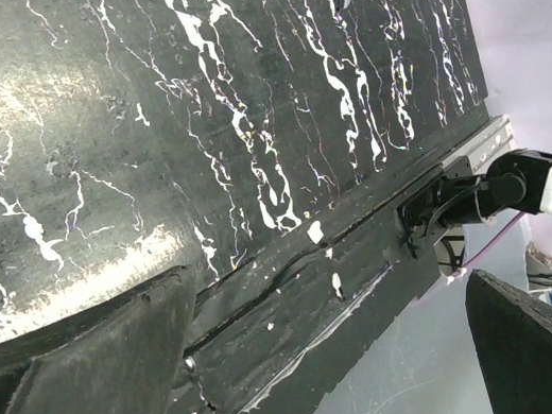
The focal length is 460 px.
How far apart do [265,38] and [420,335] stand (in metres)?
0.38

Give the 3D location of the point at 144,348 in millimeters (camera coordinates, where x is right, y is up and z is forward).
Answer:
(-31, -34, 114)

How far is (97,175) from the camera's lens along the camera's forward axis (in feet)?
1.01

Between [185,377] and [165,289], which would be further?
[185,377]

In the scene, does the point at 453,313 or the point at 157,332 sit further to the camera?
the point at 453,313

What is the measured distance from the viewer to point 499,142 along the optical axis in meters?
0.74

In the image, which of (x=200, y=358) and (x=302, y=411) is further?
(x=302, y=411)

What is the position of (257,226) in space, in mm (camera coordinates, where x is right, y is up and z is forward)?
(-14, -17, 389)

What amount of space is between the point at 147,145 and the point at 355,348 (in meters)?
0.28

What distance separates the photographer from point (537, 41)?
671 mm

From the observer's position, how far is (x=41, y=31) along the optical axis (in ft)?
0.97

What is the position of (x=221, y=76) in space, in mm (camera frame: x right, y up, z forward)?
(-42, 104, 377)

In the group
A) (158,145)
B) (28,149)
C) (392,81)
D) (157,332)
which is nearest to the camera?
(157,332)

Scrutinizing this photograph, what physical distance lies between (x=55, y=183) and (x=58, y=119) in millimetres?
39

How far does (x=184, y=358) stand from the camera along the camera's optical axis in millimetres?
339

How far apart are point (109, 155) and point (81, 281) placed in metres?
0.08

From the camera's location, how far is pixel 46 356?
0.08 m

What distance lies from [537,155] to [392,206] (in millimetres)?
173

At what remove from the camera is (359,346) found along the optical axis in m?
0.46

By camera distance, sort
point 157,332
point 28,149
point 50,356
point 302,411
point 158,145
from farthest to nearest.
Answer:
point 302,411
point 158,145
point 28,149
point 157,332
point 50,356

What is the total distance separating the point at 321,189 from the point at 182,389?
21.5cm

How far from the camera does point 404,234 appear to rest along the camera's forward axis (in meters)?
0.53

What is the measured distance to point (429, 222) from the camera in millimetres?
548
